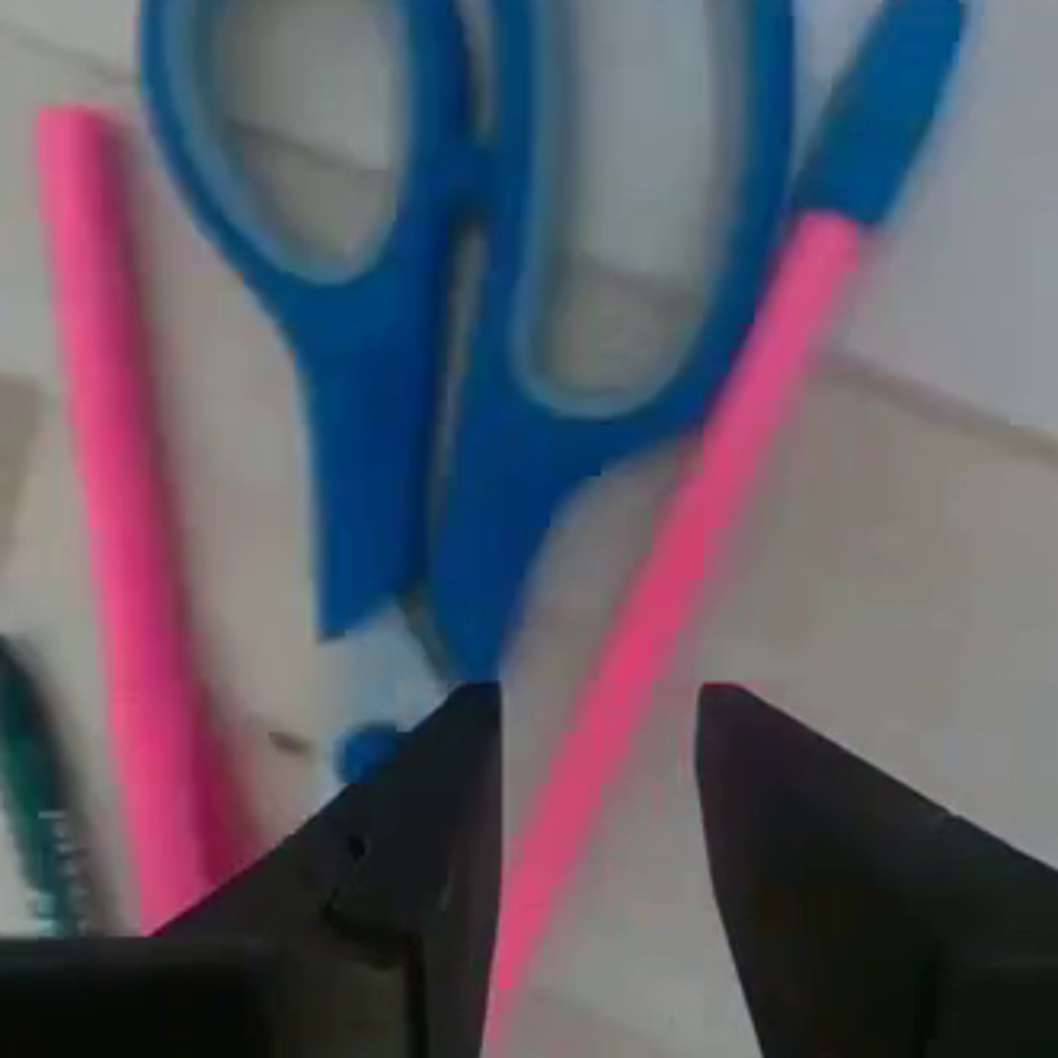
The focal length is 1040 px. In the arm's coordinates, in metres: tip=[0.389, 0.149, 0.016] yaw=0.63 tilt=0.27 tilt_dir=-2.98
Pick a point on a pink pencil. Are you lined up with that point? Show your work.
Pink pencil: at (676, 573)
Where the gripper would land: (627, 659)
Offset right in the picture ≈ 0.006 m
Offset up in the picture ≈ 0.012 m
Picture right, in the arm's axes = (cos(yaw), sin(yaw)) = (cos(0.63), sin(0.63)) = (0.808, 0.589)
Picture up, in the arm's axes = (-sin(yaw), cos(yaw)) = (-0.589, 0.808)
Move = offset right × picture right + offset up × picture up = 0.006 × (0.808, 0.589) + 0.012 × (-0.589, 0.808) = (-0.002, 0.013) m
Target = tip + move = (0.389, 0.149) + (-0.002, 0.013) = (0.387, 0.162) m
Length of the move = √((-0.002)² + 0.013²) = 0.013 m
Lined up (within 0.02 m)? 0.013 < 0.02, so yes
